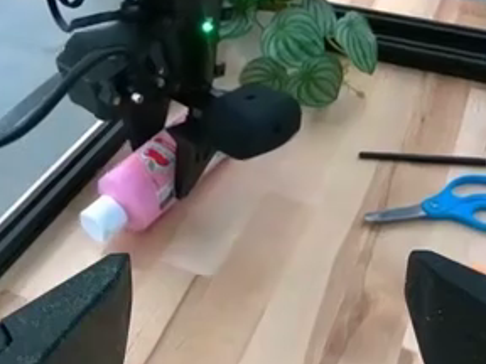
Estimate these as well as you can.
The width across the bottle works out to 4.8 cm.
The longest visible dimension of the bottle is 8.1 cm.
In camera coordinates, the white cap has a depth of 38.8 cm.
